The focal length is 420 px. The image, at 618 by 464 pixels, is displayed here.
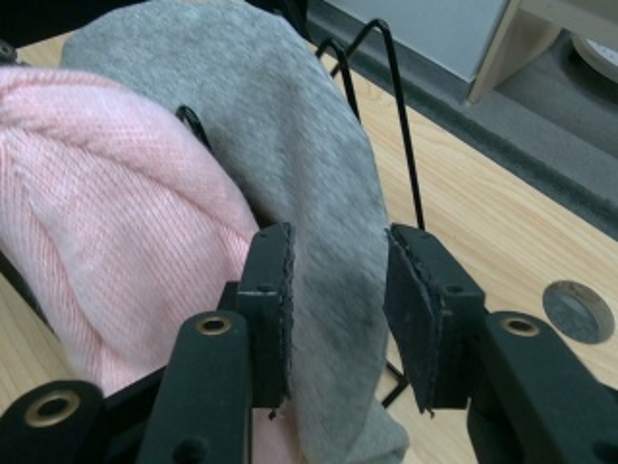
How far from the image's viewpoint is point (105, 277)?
10.0cm

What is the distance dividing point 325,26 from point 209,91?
170.2 centimetres

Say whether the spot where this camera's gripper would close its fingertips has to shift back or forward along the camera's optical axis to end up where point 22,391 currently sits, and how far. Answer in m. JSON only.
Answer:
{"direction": "forward", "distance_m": 0.129}

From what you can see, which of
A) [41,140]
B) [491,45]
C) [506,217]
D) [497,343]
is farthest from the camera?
[491,45]

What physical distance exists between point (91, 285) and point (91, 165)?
0.095ft

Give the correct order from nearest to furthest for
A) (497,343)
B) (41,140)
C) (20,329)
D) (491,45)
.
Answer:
(497,343) → (41,140) → (20,329) → (491,45)

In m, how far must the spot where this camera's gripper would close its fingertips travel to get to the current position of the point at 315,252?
0.006

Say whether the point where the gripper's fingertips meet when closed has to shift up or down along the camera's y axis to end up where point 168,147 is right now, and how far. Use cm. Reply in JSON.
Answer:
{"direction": "up", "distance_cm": 2.8}

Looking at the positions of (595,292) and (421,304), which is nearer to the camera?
(421,304)

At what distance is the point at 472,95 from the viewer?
137.3cm

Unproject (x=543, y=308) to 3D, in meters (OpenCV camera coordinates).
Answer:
(0.167, 0.054, 0.300)

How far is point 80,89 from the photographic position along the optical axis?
0.343 ft

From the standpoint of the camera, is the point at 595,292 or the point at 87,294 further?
the point at 595,292

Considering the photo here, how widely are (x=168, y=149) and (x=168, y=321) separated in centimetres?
4.5

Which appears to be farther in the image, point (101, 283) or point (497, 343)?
point (101, 283)

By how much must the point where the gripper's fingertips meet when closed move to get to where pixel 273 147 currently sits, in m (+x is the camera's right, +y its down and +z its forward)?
(-0.019, -0.034, 0.024)

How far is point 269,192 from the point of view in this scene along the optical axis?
13.0 cm

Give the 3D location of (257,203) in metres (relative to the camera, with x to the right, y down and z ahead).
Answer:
(-0.016, -0.009, 0.134)

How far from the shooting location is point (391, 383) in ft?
0.86

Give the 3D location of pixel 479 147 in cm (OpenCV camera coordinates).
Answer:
(51.8, -25.5, 127.5)

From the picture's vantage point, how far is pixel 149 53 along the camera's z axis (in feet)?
0.48

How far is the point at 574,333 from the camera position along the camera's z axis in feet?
0.96

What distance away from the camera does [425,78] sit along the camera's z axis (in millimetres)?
1452

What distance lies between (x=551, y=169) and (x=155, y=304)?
1368 millimetres

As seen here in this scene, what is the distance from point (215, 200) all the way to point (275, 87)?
0.04m

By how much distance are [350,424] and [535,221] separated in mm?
280

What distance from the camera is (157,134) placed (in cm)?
10.8
